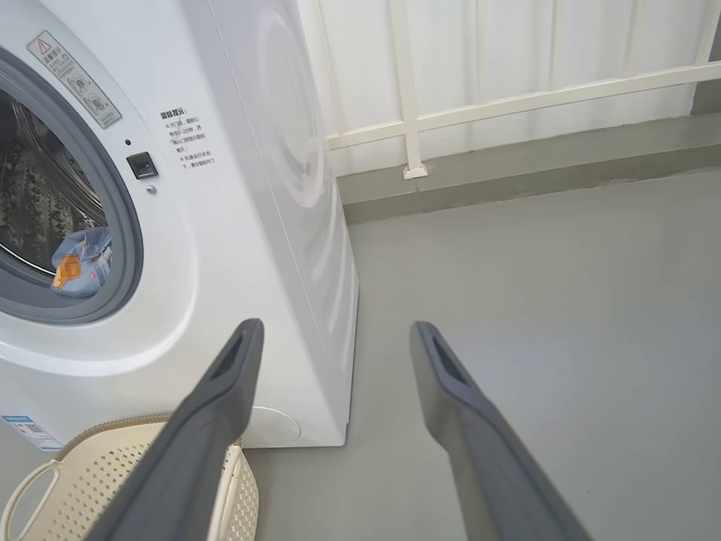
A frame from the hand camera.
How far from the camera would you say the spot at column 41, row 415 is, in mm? Around 514 mm
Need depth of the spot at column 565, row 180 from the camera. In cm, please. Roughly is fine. Around 95 cm
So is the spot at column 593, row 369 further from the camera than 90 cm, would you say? No
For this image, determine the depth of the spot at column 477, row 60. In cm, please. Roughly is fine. Around 94 cm
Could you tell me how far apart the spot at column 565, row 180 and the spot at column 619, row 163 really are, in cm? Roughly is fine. Around 12 cm
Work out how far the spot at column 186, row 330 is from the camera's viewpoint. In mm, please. Around 388 mm
